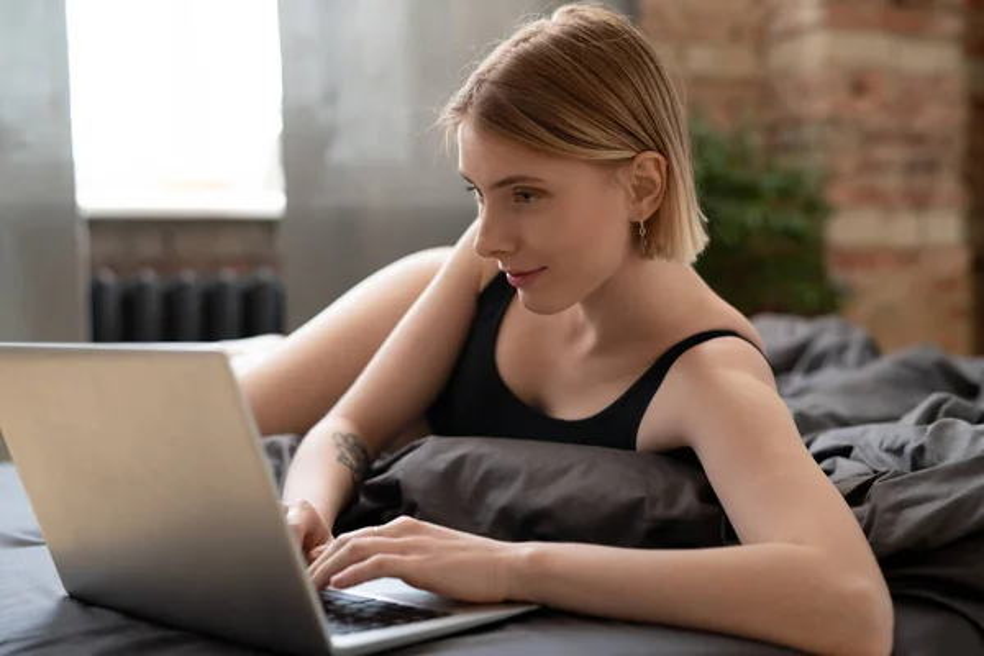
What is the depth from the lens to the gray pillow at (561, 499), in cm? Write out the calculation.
Edges: (338, 516), (735, 538)
Physical size across the line of sight ~ 31.6 cm
Apparent size = sqrt((735 - 338)**2 + (538 - 516)**2) = 398 px
Focal length ~ 1960 px
Distance from the camera = focal length * physical size / apparent size = 1960 * 31.6 / 398 = 155.6 cm
